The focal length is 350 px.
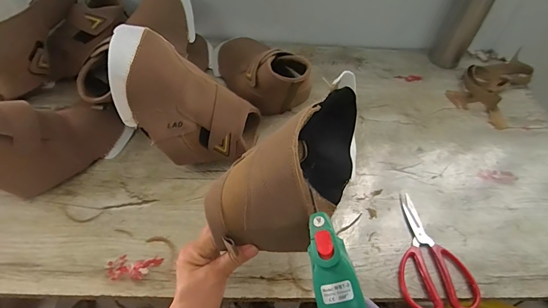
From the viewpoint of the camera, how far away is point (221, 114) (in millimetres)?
555

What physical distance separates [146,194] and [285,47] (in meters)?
0.513

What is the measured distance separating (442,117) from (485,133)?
0.296 feet

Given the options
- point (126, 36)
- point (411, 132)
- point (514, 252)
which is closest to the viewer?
point (126, 36)

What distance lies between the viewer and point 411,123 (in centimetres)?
72.3

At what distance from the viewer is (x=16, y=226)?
1.646ft

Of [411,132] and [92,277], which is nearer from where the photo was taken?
[92,277]

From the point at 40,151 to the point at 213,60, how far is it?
1.314ft

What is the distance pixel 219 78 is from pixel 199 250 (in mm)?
480

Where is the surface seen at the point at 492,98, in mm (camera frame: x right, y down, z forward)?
(483, -122, 775)

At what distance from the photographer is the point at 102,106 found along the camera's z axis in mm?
572

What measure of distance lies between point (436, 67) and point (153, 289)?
31.56 inches

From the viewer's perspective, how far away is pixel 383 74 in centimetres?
83.3

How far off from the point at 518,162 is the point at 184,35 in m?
0.694

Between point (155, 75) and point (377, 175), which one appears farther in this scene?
point (377, 175)

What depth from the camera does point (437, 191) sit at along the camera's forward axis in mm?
617

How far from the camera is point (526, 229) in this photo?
1.889 ft

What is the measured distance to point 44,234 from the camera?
501 mm

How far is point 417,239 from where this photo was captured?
0.549 metres

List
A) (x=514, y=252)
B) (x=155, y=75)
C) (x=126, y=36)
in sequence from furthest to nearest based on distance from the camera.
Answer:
(x=514, y=252) → (x=155, y=75) → (x=126, y=36)

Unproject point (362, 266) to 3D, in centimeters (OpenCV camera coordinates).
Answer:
(13.0, 16.5, 51.3)

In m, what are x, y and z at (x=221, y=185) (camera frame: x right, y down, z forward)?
(-0.054, 0.033, 0.361)

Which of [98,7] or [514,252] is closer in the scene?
[514,252]
